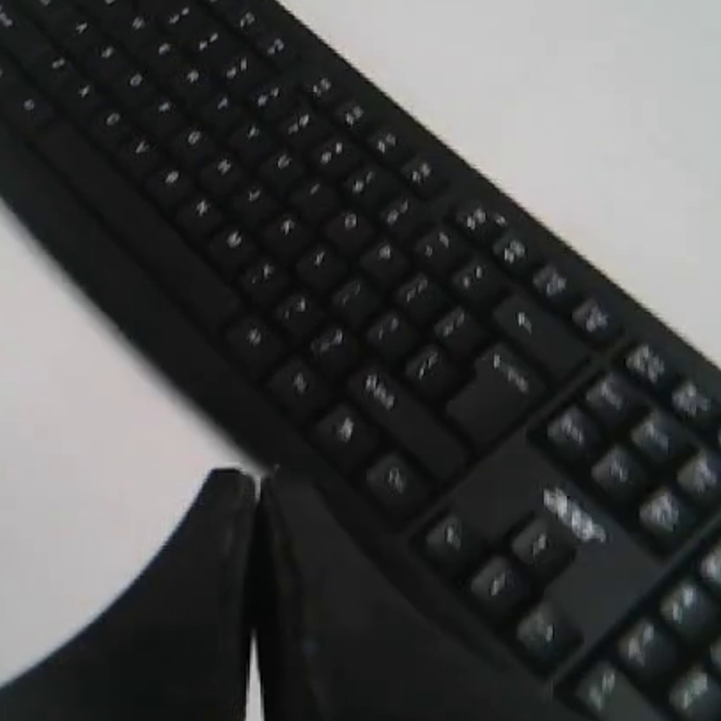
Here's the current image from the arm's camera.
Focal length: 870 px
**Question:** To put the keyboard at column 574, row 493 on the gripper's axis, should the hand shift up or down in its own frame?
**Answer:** down

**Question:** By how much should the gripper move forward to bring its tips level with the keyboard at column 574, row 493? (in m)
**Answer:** 0.152

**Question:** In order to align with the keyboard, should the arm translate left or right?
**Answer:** right

